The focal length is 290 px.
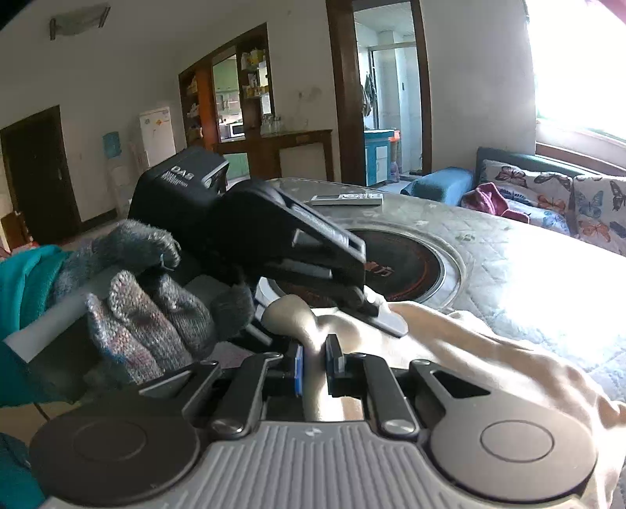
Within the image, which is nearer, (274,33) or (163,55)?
(274,33)

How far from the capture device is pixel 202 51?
10.050 feet

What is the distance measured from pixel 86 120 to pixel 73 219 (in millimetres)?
1512

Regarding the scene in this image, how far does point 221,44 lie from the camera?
277.3cm

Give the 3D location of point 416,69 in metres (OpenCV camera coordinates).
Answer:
(1.482, -2.918, 3.204)

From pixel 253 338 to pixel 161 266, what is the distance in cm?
8.9

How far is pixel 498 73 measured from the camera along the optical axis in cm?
127.1

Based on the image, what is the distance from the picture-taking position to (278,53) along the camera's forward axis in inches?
90.78

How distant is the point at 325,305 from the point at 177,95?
5051 mm

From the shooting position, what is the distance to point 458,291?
31.2cm

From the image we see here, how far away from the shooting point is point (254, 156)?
300.5 cm

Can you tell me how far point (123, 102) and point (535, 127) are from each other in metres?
4.999

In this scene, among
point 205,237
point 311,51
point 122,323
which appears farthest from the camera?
point 311,51

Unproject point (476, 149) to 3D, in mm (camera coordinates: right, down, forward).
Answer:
(1126, -855, 1637)

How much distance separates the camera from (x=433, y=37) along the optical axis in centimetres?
141.3

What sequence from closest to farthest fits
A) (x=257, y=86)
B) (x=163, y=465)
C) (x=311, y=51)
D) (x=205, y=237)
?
(x=163, y=465) → (x=205, y=237) → (x=311, y=51) → (x=257, y=86)

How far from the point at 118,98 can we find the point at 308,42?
122.97 inches

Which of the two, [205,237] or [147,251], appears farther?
[205,237]

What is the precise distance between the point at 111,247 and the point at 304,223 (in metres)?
0.106

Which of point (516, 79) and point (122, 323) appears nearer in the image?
point (122, 323)

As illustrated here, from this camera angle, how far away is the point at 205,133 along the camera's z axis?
382.8 cm

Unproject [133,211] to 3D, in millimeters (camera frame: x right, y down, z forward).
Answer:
(-112, -39, 154)

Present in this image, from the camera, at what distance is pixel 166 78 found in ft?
11.371
